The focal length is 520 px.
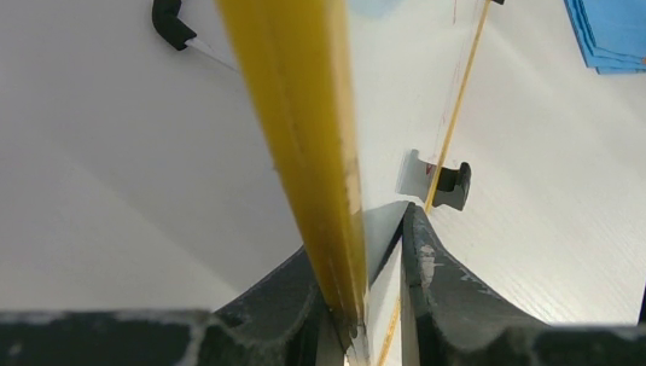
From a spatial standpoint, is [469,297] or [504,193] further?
[504,193]

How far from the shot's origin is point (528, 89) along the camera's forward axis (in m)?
0.349

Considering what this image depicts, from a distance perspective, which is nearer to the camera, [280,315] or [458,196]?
[280,315]

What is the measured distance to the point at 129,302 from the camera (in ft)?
0.664

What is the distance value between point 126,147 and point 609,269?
0.316m

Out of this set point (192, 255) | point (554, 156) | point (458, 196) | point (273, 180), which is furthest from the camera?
point (554, 156)

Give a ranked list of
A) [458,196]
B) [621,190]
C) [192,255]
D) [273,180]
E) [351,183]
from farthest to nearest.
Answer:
[621,190] → [458,196] → [273,180] → [192,255] → [351,183]

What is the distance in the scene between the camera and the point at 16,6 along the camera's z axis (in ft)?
0.680

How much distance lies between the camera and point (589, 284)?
333 millimetres

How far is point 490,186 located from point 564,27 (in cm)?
17.8

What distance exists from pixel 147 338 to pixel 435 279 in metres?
0.063

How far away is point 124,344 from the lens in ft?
0.113

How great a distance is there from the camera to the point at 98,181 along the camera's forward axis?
0.207 m

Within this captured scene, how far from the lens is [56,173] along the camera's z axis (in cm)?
20.1

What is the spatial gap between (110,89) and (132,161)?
0.031 m

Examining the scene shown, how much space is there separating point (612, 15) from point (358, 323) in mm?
433

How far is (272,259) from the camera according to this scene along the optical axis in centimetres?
23.3

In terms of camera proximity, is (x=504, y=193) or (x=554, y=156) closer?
(x=504, y=193)

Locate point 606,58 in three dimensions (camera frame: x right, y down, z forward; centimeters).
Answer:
(23.6, -10.3, 40.5)

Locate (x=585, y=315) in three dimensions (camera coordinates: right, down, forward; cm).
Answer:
(16.8, 8.5, 32.3)

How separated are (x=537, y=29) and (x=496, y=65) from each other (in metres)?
0.068

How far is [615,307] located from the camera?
1.116ft

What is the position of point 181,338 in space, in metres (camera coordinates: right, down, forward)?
(-0.009, 0.010, 0.034)
